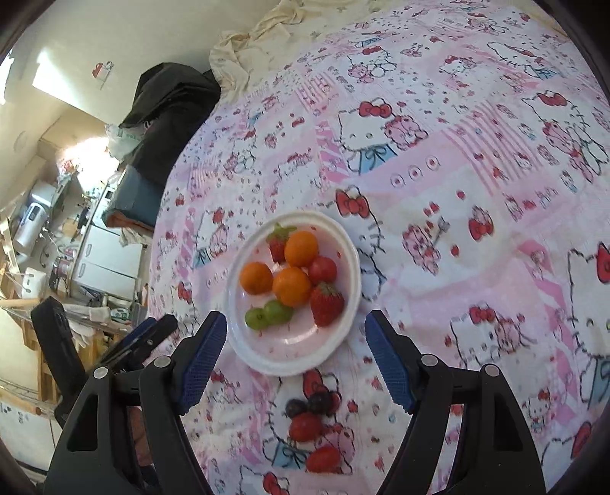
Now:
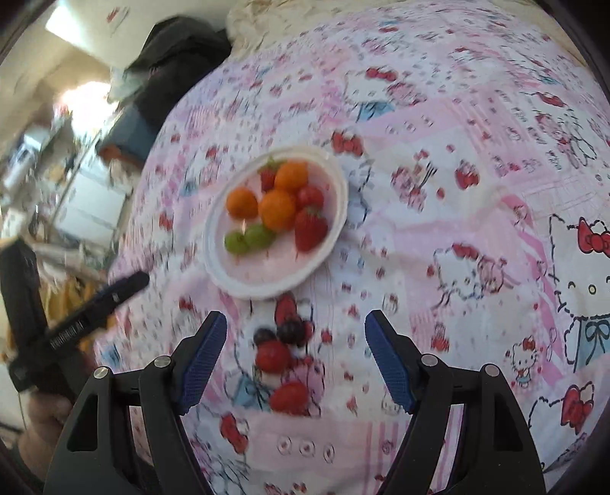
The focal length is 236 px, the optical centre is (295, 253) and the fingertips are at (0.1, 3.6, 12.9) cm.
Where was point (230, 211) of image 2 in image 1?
[245, 287]
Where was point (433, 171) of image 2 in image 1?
[445, 227]
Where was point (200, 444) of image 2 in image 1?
out of view
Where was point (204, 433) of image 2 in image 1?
[248, 488]
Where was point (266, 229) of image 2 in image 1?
[283, 306]
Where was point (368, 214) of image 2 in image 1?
[382, 284]
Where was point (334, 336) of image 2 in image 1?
[359, 405]
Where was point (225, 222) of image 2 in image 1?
[242, 297]
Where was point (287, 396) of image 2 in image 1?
[321, 456]
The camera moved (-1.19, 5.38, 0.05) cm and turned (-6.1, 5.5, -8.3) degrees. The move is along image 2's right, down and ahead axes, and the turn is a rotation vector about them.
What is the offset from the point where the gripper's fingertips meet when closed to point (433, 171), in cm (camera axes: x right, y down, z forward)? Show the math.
In image 1: (445, 227)
Lens distortion: too large to triangulate
Estimated depth ≈ 19.0 cm
Right of the camera ≈ 13.4 cm
Down from the camera ≈ -7.9 cm
From the fingertips = (right, down, depth) - fingertips = (13.4, -7.9, 19.0) - (0.1, 3.6, 12.9) = (13.3, -11.5, 6.1) cm
Between the fingers? no
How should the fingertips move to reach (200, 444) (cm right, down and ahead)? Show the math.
In image 1: out of view, so can't triangulate
Estimated depth ≈ 19.0 cm
Right of the camera ≈ -11.1 cm
Down from the camera ≈ 22.4 cm
From the fingertips = (right, down, depth) - fingertips = (-11.1, 22.4, 19.0) - (0.1, 3.6, 12.9) = (-11.2, 18.8, 6.1) cm
Between the fingers? no
